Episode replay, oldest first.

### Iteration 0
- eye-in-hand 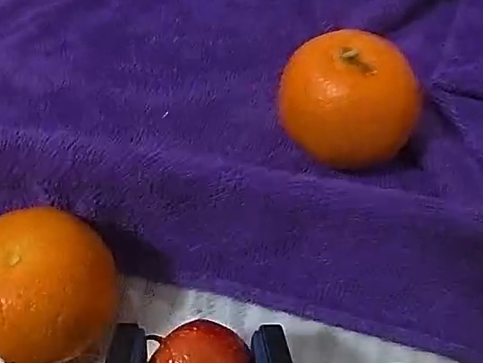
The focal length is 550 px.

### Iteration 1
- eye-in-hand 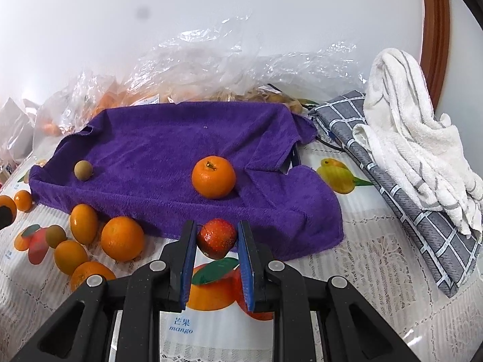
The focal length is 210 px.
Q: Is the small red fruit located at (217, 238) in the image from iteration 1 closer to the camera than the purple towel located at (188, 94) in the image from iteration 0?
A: yep
